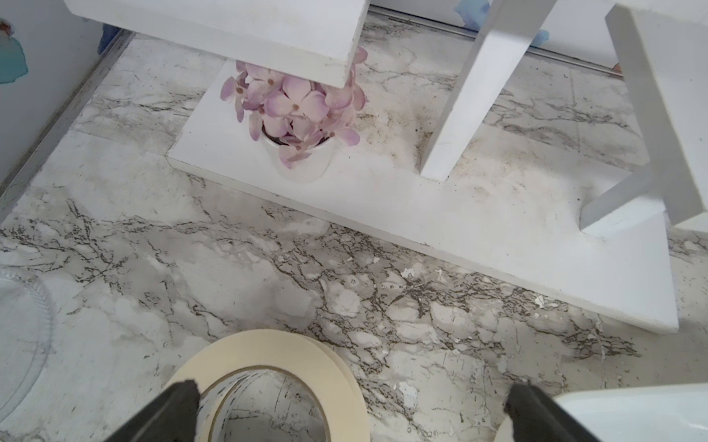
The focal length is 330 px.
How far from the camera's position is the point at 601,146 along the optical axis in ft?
1.233

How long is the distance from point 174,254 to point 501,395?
28.7cm

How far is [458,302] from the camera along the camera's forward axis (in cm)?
28.8

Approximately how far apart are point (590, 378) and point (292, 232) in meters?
0.275

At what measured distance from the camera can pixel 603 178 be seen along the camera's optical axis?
336 mm

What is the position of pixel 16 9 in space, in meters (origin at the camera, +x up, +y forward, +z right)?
(0.193, 0.313, -0.327)

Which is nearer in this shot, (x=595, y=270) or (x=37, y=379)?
(x=37, y=379)

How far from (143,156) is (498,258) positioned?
339 millimetres

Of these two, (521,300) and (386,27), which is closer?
(521,300)

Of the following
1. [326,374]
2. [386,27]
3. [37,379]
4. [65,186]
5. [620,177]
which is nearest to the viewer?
[326,374]

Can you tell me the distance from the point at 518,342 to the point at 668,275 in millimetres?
155

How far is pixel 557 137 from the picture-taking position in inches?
14.72

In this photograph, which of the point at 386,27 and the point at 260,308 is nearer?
the point at 260,308

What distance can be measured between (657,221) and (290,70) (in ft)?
1.213

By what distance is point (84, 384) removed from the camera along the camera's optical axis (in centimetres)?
23.7

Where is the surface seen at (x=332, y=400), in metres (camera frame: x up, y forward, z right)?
(-0.093, 0.186, -0.012)

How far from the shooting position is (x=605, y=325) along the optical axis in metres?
0.294

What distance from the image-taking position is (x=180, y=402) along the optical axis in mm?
91

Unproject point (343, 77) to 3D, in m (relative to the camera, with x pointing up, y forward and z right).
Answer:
(0.069, 0.167, -0.005)

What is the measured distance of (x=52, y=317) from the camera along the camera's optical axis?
0.823 ft

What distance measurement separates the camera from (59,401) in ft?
0.759

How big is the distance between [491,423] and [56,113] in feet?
1.761

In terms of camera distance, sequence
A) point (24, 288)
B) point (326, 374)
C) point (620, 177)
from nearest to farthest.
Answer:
point (326, 374) < point (24, 288) < point (620, 177)
